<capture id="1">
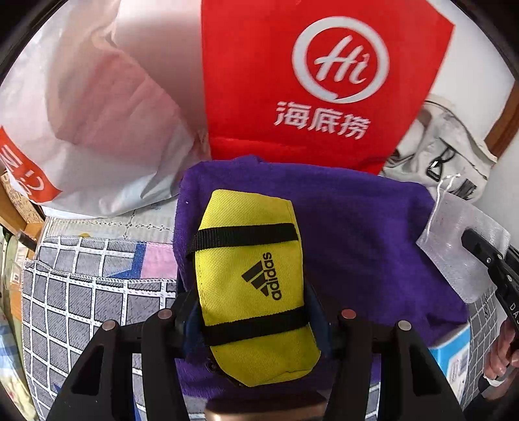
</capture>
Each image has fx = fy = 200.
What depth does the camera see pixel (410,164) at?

~22 cm.

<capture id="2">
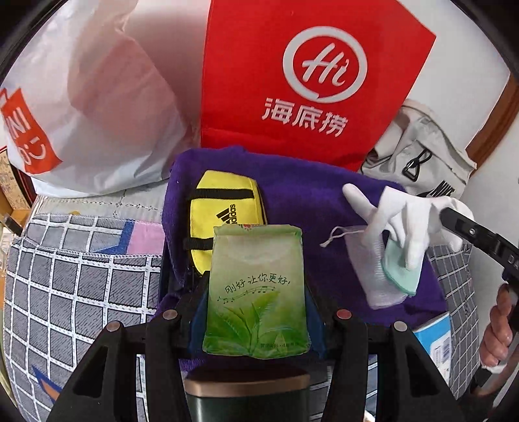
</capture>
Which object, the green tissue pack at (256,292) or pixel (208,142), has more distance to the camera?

Pixel (208,142).

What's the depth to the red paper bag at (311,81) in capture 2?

~15 cm.

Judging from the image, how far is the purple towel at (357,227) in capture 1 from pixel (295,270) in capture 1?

~14 cm.

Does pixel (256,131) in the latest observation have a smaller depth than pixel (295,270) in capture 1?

No.

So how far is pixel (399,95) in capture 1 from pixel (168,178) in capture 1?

~25 cm.

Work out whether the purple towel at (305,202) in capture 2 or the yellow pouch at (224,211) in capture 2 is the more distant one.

The purple towel.

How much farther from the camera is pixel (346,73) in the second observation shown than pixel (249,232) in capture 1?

3 cm.

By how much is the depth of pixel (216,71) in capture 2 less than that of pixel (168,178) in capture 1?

4 cm.

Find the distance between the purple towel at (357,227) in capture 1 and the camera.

~21 cm.

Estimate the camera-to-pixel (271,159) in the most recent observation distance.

~22 cm.

